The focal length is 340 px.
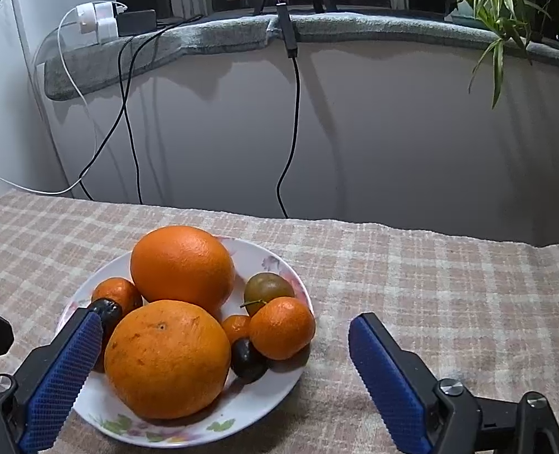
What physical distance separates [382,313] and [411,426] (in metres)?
0.187

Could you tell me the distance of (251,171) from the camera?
507 mm

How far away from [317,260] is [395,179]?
22.4 cm

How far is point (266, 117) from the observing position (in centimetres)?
45.1

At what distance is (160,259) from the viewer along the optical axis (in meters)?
0.214

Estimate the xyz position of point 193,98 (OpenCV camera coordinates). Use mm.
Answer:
(-118, -184, 457)

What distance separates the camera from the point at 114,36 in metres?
0.424

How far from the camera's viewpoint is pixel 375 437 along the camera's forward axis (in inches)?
6.81

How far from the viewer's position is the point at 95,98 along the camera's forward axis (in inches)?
19.10

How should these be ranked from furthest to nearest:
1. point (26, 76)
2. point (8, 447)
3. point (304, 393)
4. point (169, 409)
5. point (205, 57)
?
1. point (26, 76)
2. point (205, 57)
3. point (304, 393)
4. point (169, 409)
5. point (8, 447)

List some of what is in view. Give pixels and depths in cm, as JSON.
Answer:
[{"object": "white flowered plate", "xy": [276, 259], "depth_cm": 25.6}]

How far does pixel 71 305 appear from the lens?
220 mm

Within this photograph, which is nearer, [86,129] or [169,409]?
[169,409]

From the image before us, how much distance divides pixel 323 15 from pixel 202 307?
0.372m

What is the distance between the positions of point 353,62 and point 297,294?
29.9 centimetres

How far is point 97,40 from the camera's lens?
43.2 cm

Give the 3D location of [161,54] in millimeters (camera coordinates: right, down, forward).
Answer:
(-156, -242, 415)
